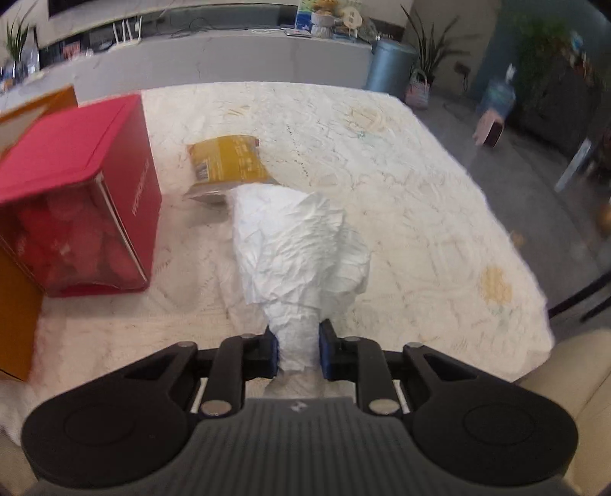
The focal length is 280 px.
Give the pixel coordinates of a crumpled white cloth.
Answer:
(298, 244)

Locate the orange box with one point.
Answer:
[15,305]

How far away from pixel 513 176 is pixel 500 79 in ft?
3.621

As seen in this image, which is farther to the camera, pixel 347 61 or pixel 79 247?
pixel 347 61

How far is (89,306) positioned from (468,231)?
388 millimetres

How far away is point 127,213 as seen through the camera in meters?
0.161

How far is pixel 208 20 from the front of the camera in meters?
1.224

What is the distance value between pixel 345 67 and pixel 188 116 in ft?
4.775

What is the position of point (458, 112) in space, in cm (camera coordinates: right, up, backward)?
(116.4, 108.0, -171.4)

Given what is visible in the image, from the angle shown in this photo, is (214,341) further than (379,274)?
No

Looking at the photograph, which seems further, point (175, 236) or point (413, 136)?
point (413, 136)

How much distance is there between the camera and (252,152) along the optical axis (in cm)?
27.0

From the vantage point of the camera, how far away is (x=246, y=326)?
0.198 m

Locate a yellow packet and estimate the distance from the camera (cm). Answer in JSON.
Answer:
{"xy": [229, 160], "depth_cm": 24.8}

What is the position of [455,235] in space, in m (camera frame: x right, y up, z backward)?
(0.169, 0.023, -0.284)

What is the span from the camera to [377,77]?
4.416 ft

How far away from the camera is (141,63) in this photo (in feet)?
3.784

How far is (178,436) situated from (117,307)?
18.6 centimetres

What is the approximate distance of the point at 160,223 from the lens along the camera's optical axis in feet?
0.799

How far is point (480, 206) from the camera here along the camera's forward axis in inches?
12.92
